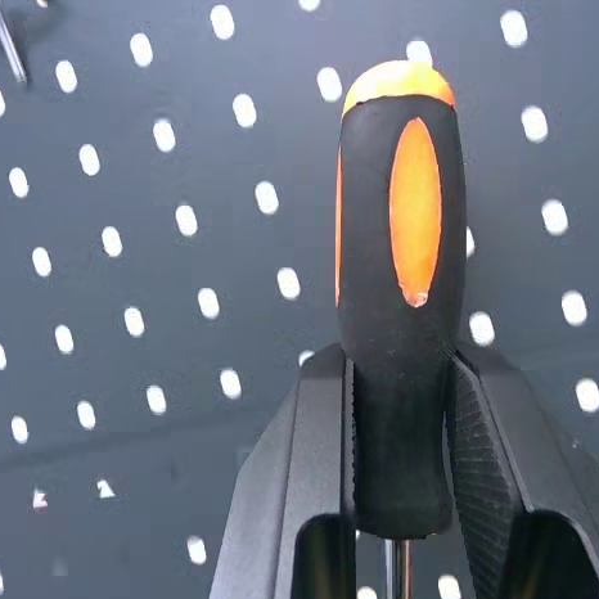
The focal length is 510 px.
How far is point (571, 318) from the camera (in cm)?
13.3
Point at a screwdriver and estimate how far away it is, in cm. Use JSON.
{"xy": [400, 174], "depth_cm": 8.0}
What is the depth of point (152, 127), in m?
0.147
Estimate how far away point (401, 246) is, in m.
0.080
